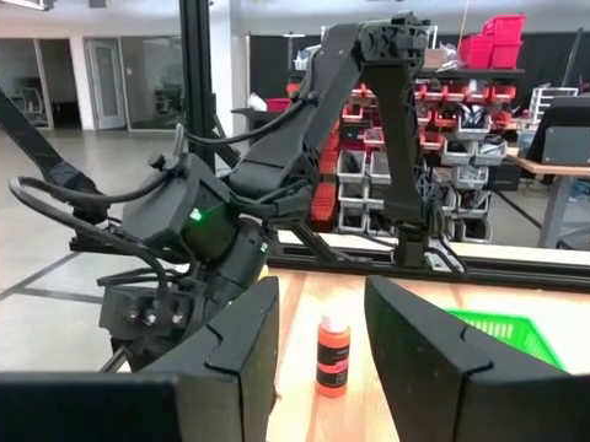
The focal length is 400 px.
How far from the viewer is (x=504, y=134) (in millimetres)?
2246

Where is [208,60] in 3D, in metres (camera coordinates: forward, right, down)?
(0.618, -0.136, -0.250)

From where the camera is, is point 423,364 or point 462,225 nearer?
point 423,364

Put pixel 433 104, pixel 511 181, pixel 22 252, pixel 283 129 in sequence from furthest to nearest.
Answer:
pixel 511 181 → pixel 22 252 → pixel 433 104 → pixel 283 129

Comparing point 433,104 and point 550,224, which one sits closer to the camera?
point 433,104

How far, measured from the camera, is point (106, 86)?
5055 mm

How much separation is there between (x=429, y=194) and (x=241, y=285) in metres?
0.416

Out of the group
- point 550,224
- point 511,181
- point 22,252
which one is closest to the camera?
point 550,224

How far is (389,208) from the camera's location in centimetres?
65.2

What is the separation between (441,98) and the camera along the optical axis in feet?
6.772

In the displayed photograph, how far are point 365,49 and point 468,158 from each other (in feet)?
6.152

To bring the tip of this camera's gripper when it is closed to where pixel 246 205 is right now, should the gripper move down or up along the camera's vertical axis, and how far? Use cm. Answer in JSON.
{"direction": "up", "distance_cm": 3.2}

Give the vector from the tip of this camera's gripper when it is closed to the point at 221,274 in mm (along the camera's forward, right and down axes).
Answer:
(206, -65, 23)

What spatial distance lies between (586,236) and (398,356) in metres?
3.414

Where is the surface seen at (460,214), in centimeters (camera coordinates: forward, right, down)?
(220.3, 90.0, -3.7)

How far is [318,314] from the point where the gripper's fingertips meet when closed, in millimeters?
475

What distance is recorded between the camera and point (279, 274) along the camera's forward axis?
0.683 metres

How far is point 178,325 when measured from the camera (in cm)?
28.7

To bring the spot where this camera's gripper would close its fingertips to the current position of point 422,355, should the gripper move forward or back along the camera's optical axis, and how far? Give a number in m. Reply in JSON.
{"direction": "back", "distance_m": 0.037}

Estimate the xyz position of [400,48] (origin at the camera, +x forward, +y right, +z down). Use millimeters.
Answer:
(452, 118, -194)

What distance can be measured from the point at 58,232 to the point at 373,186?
96.83 inches

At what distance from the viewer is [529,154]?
6.875 ft

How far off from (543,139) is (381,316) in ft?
7.534

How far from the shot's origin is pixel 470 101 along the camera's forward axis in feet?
6.687

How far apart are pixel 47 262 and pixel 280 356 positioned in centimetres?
265.0

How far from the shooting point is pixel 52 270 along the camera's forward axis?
2.460m

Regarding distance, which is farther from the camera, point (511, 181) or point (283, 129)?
point (511, 181)
